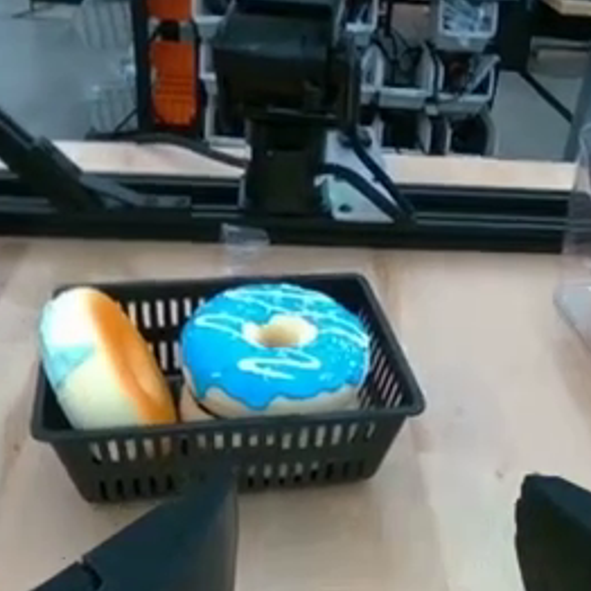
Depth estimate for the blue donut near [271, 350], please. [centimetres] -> 30.6
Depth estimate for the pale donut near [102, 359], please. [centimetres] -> 29.0
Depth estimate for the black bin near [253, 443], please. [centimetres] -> 29.0
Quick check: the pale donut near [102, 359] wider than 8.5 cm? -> no
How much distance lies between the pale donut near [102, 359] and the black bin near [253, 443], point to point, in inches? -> 2.7
